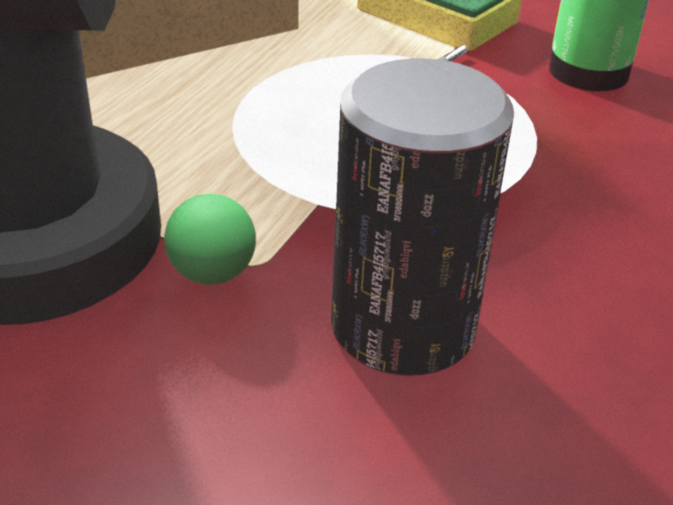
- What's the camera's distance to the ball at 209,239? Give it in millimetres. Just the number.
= 424
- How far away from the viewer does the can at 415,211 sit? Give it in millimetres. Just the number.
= 352
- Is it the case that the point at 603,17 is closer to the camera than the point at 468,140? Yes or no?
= No
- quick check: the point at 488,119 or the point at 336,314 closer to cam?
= point at 488,119
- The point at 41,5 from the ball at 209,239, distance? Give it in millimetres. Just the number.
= 125
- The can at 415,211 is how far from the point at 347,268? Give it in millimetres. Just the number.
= 49
